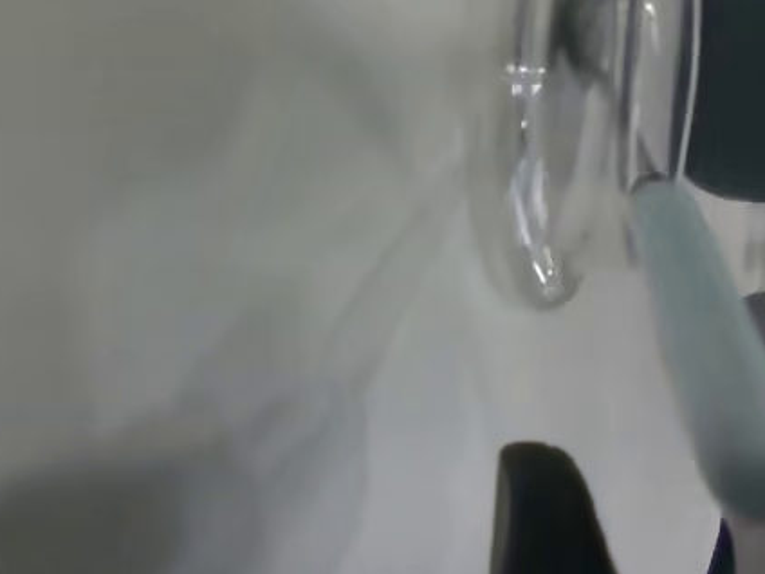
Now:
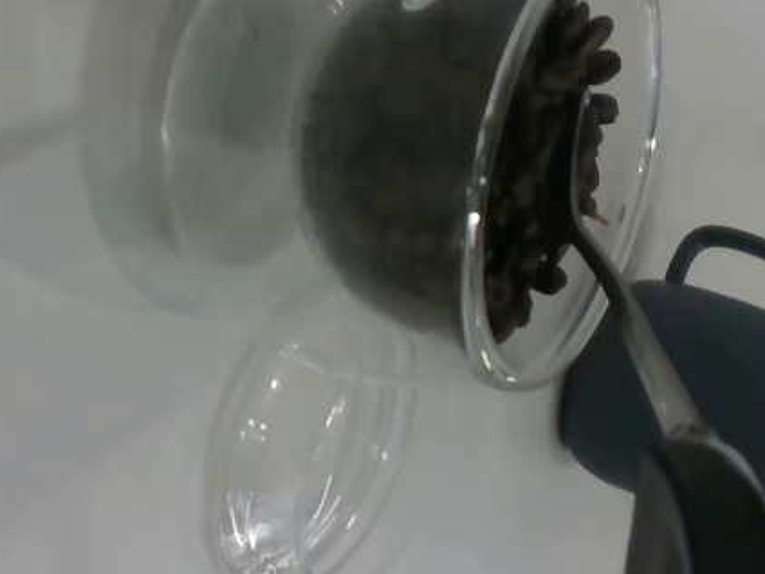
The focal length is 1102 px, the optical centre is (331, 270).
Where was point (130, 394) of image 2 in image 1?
out of view
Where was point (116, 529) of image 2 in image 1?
[421, 131]
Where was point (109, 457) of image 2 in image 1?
[410, 12]
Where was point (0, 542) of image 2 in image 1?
[332, 104]
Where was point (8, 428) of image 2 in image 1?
out of view
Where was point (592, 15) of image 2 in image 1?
out of view
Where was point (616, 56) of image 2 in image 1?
out of view
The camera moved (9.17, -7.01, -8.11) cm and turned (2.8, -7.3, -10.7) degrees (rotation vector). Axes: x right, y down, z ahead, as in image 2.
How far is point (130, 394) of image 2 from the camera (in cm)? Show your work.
Match in image 1: out of view, so can't triangulate
Depth ≈ 25.4 cm
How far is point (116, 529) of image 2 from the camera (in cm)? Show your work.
Match in image 1: (421, 131)
Lens distortion: small
Corrected for the turn = (421, 131) rotated by (-2.8, 7.3, 10.7) degrees = (583, 216)
Disparity in x = 583 − 116 = 467 px
Pixels from centre = 583 − 331 = 252 px
Depth = (focal length × move right − pixels from centre × move ahead) ÷ disparity = (1102 × 9.17 − 252 × (-8.11)) ÷ 467 = (10105.34 − (-2043.72)) ÷ 467 = 12149.06 ÷ 467 = 26.0 cm
